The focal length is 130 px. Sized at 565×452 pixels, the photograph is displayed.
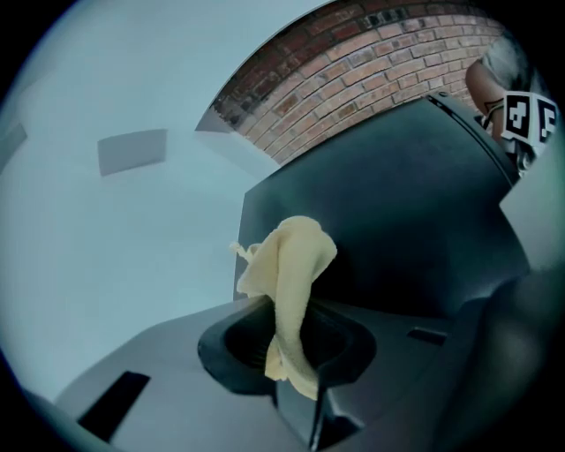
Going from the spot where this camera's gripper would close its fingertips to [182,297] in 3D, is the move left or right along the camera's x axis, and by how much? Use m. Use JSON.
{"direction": "left", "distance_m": 0.336}

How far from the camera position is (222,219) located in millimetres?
522

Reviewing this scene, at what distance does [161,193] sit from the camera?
1.292 ft

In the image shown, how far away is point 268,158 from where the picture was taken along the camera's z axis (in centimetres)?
70.0

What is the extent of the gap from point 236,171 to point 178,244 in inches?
14.27

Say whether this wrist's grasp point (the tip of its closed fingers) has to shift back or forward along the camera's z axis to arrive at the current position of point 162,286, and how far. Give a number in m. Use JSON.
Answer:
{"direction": "forward", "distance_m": 0.209}

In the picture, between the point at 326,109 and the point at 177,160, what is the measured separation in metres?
0.685

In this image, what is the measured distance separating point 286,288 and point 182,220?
513 millimetres

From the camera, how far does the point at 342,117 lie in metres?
0.500

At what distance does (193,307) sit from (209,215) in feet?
1.133

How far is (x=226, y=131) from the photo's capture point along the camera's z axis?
0.518 meters

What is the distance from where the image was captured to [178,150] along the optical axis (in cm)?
41.2

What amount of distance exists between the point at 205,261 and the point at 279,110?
70.6cm

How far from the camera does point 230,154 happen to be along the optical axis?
0.512 m

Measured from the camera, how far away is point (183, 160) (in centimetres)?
44.3

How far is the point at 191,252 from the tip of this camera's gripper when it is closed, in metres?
0.459

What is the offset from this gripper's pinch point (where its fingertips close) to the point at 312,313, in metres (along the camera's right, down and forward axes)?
(0.013, 0.006, -0.029)

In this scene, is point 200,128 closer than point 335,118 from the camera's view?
Yes

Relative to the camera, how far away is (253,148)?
24.79 inches

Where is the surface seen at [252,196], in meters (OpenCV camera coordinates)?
(-0.068, -0.071, 0.295)

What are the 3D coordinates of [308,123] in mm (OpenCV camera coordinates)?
(127, -499, 537)

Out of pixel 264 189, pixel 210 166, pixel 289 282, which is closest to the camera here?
pixel 289 282

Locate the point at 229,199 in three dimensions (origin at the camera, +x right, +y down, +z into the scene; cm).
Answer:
(-22.4, -12.0, 53.6)

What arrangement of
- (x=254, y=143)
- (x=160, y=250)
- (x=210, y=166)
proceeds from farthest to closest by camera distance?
(x=254, y=143)
(x=210, y=166)
(x=160, y=250)

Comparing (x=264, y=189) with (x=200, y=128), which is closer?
(x=264, y=189)

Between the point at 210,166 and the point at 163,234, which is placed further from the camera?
the point at 210,166

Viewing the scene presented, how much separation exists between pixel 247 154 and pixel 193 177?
271mm
